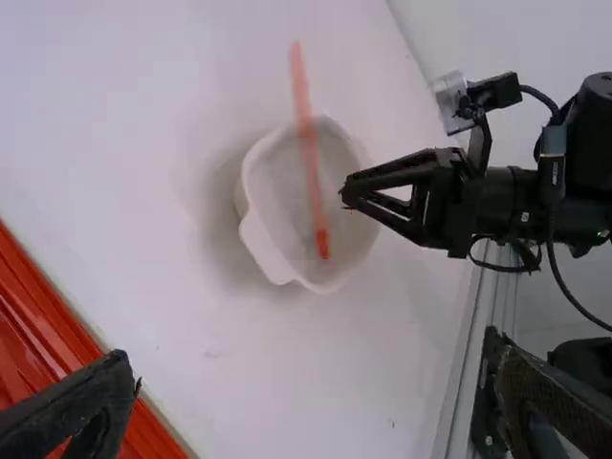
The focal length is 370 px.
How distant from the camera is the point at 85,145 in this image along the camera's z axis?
244 mm

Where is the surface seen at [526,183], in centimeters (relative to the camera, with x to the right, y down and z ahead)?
(16.2, -3.8, 28.3)

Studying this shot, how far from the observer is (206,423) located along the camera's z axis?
24.8 centimetres

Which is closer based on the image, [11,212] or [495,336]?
[11,212]

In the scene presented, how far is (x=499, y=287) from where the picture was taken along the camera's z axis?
69.3 centimetres

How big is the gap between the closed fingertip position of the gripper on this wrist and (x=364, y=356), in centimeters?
31.9

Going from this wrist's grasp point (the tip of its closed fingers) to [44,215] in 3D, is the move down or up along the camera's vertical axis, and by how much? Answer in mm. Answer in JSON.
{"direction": "up", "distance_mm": 45}

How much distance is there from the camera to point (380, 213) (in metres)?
0.312

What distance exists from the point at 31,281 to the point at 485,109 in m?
0.297

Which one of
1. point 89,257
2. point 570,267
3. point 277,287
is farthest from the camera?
point 570,267

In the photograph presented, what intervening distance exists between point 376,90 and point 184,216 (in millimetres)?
465

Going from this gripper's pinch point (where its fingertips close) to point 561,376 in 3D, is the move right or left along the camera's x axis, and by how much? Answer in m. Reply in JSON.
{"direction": "right", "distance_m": 0.050}

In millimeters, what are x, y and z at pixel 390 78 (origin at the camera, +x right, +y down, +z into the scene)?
(144, -291, 701)

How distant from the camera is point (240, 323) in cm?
29.2

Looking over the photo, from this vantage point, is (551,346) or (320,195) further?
(551,346)

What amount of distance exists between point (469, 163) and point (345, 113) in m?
0.275

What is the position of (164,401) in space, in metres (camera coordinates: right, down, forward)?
(-0.094, 0.106, 0.233)

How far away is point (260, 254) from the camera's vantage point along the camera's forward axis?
0.900 feet

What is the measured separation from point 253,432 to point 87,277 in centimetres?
15.9

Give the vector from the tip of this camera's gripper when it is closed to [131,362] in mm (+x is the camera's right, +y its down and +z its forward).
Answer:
(-112, 45, 131)

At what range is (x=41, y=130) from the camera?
0.227 m

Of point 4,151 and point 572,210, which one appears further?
point 572,210

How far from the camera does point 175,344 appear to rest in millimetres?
249

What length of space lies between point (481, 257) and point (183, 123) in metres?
0.647

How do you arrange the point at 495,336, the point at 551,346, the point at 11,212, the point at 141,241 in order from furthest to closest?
the point at 551,346 > the point at 495,336 > the point at 141,241 > the point at 11,212

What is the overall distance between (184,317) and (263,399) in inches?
3.56

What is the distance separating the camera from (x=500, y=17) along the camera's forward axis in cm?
76.4
